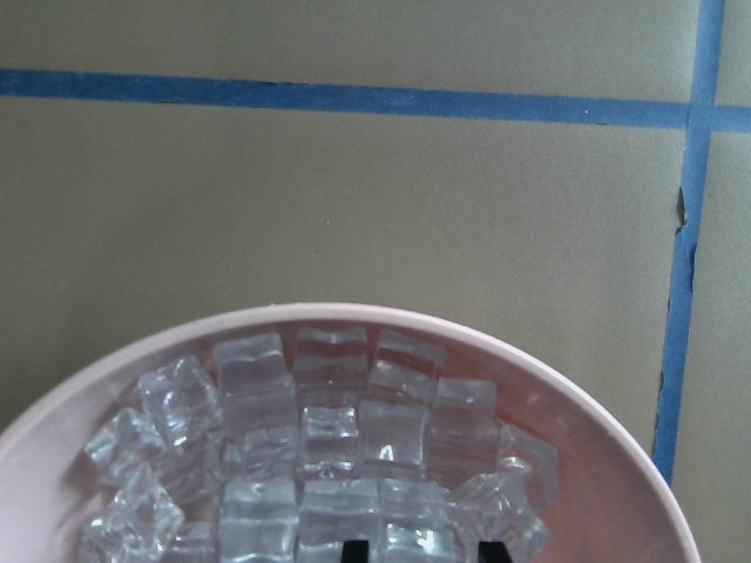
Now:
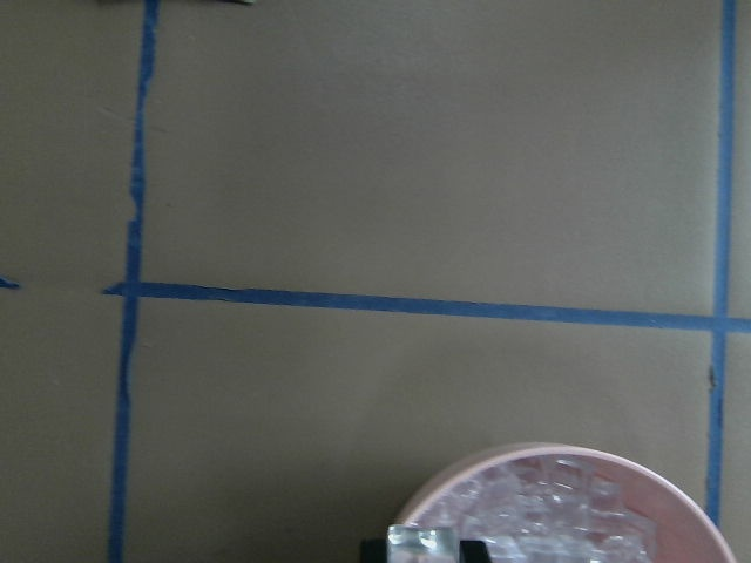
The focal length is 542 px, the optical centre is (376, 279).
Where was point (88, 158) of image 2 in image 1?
out of view
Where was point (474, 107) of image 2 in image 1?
out of view
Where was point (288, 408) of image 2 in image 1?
out of view
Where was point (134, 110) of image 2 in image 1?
out of view
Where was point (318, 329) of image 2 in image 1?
out of view
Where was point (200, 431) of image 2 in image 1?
out of view
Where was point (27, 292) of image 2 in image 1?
out of view
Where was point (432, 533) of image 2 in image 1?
moved
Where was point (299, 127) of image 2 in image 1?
out of view
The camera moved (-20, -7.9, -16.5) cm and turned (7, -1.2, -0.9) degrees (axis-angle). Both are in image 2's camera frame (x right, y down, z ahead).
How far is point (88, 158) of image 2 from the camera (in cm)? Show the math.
In image 1: out of view, so can't triangulate
Depth by eye: about 36.5 cm
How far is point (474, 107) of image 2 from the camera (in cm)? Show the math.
In image 1: out of view, so can't triangulate
Depth by eye: about 37.5 cm
